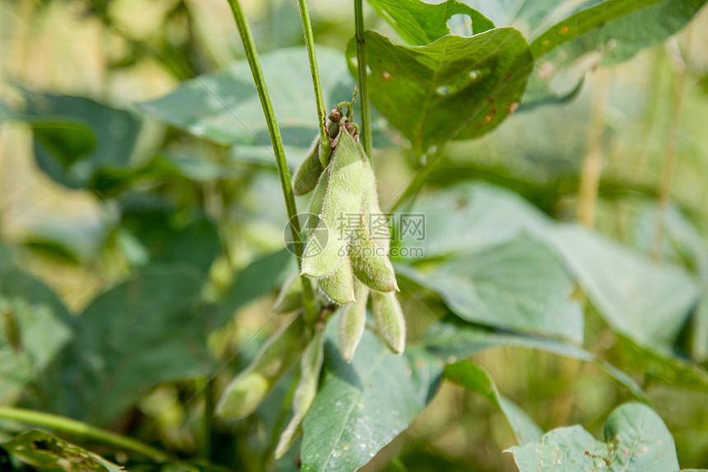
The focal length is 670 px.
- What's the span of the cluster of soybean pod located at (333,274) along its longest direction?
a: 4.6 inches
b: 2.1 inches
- a
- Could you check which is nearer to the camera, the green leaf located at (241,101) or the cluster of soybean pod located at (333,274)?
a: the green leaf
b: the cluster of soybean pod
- b
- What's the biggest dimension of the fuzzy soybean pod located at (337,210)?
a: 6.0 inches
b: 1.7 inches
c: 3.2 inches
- b
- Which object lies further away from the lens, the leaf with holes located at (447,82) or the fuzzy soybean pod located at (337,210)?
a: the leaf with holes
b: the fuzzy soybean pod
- a
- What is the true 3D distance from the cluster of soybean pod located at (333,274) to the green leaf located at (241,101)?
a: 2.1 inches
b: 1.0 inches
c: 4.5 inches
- c
